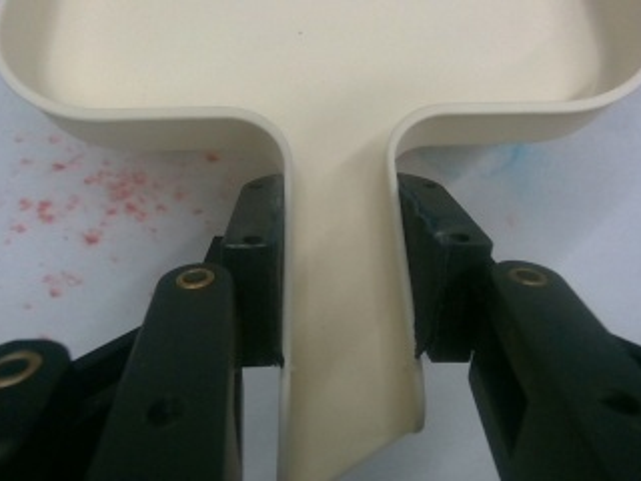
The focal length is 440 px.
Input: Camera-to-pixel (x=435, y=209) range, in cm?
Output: About 8.2 cm.
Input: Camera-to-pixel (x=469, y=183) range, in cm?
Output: About 16.5 cm.
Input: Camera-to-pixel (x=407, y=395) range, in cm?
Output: About 9.5 cm.
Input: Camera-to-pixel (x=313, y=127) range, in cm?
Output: About 11.3 cm.
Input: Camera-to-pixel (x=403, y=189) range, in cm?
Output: About 9.2 cm.
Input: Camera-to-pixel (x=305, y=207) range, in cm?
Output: About 10.5 cm.
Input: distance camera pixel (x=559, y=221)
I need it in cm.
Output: About 16.3 cm.
